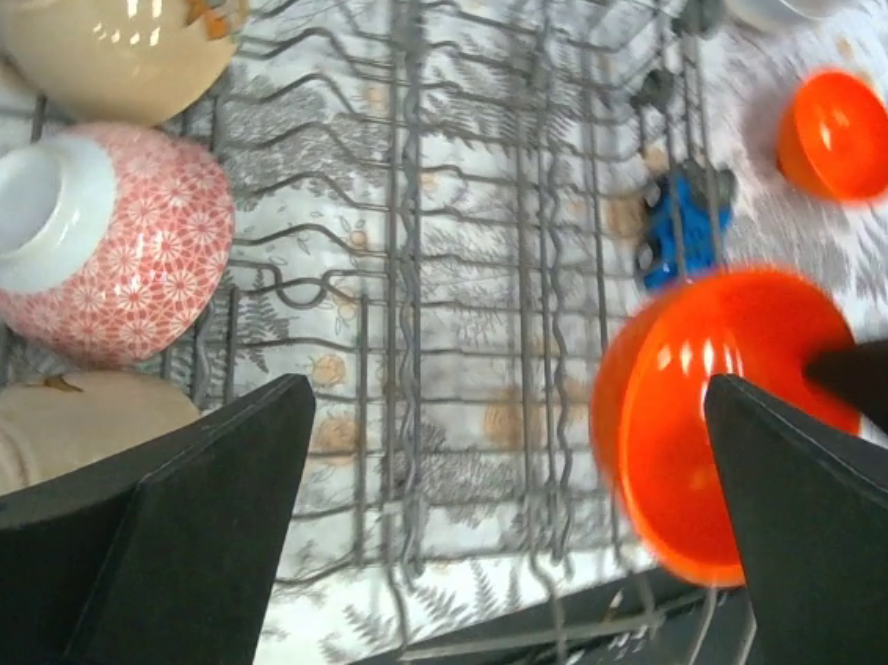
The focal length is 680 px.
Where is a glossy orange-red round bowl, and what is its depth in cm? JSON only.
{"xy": [756, 316], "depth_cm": 25.6}
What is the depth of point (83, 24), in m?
0.28
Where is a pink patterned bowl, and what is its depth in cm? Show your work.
Position in the image: (101, 206)
Opposite edges: (77, 126), (138, 361)
Size in the image = √((138 - 77)² + (361 - 126)²) = 243 px
True size ≈ 10.2 cm
Depth = focal length · true size / size in the image = 680 · 10.2 / 243 = 28.5 cm
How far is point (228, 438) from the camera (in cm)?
10.4
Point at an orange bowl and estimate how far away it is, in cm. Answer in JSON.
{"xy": [840, 148], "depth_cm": 55.3}
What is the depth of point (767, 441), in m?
0.11
